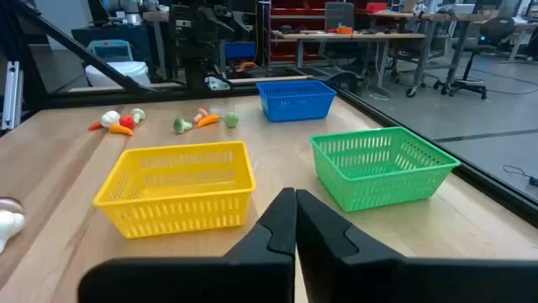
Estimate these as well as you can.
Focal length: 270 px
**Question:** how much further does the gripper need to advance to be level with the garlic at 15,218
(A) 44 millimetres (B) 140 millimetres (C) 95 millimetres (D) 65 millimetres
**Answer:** (B) 140 millimetres

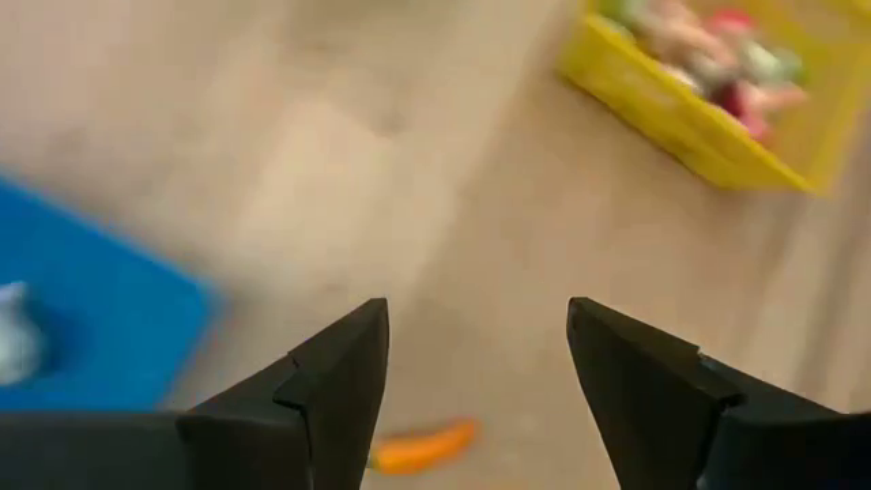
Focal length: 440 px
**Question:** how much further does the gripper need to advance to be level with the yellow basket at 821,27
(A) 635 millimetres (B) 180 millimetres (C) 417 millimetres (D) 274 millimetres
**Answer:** (B) 180 millimetres

